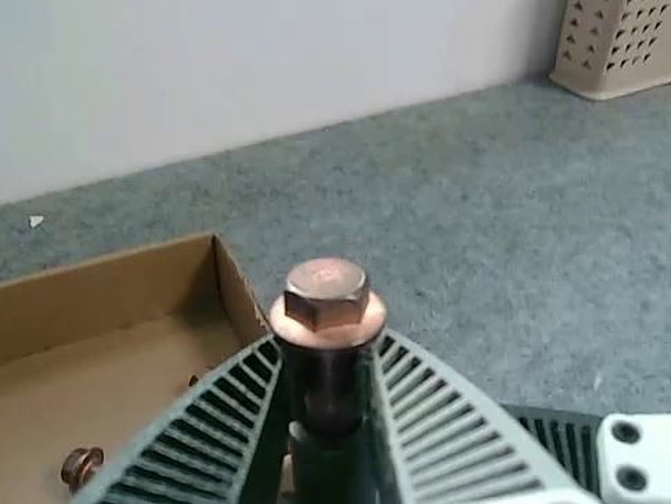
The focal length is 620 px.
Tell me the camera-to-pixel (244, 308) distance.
Roughly 316 millimetres from the viewpoint.
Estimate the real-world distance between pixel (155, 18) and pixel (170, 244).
185 millimetres
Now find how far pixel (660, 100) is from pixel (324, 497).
approx 636 millimetres
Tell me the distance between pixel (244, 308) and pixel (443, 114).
About 339 millimetres apart.
